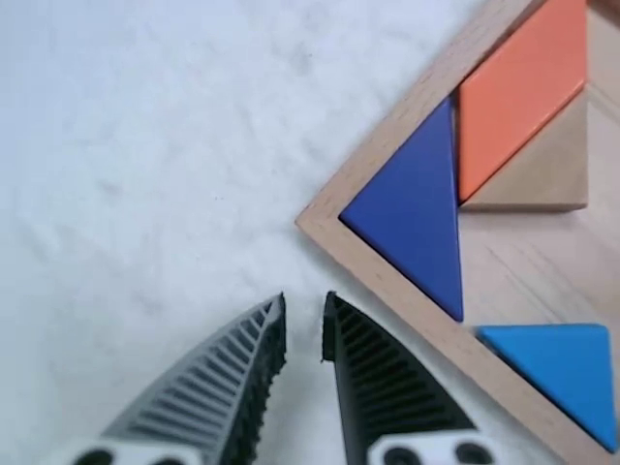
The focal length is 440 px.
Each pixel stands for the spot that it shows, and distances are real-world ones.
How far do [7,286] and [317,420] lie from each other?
0.12 m

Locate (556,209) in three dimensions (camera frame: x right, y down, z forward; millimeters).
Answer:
(71, -7, 126)

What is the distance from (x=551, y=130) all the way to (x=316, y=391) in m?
0.10

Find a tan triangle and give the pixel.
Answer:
[533, 178]

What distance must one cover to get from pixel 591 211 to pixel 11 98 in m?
0.20

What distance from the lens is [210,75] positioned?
149 millimetres

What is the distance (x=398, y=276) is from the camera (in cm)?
12.9

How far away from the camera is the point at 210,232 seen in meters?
0.15

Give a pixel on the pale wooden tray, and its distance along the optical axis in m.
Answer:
[387,281], 0.129 m

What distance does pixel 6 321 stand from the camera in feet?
0.51

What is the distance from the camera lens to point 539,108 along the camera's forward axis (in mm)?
123

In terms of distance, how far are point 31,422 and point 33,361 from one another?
0.02m

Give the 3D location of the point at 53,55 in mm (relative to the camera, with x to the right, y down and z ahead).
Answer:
(-93, -65, 159)

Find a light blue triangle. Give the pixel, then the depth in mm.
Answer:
[562, 368], 121 mm

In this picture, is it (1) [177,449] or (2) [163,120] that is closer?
(1) [177,449]

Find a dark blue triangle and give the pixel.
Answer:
(417, 207)

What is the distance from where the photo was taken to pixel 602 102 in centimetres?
12.7

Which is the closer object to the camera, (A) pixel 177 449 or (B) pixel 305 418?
(A) pixel 177 449

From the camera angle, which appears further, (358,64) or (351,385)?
(358,64)

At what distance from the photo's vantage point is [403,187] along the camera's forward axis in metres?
0.13

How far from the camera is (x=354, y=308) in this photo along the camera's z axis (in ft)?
0.40
